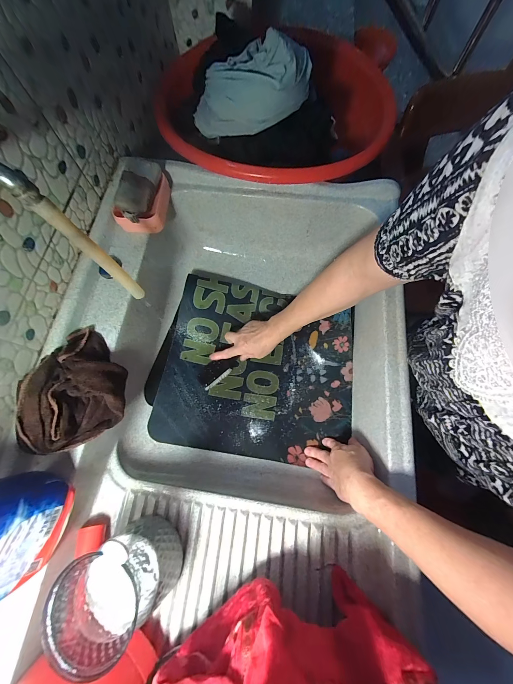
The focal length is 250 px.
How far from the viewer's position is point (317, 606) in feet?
1.090

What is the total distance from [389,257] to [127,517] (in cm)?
52.8

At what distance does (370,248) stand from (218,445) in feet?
1.502

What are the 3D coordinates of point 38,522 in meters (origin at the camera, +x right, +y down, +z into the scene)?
(-0.255, 0.212, 0.291)

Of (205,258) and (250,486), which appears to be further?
(205,258)

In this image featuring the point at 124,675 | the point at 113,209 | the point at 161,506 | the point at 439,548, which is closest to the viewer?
the point at 439,548

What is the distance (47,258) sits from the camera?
37.2 centimetres

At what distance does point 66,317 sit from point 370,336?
521 mm

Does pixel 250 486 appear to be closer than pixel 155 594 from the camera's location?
No

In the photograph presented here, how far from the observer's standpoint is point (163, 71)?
0.572 m

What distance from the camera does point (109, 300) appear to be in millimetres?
436

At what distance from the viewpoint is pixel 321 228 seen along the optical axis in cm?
55.9

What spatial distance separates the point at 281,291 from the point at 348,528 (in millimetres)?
496

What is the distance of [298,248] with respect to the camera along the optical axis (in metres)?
0.622

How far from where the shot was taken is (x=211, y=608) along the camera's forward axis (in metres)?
0.345

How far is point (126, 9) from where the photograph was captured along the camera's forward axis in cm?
50.3

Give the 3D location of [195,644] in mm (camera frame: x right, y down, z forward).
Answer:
(-68, 339, 278)

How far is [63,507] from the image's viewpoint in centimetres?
32.1

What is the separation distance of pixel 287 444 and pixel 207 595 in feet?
0.846

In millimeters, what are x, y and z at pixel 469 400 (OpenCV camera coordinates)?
(203, 56, 238)

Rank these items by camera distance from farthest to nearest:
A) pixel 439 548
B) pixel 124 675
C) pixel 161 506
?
pixel 161 506, pixel 124 675, pixel 439 548

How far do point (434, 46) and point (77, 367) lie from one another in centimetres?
181.3

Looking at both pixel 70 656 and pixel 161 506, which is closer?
pixel 70 656
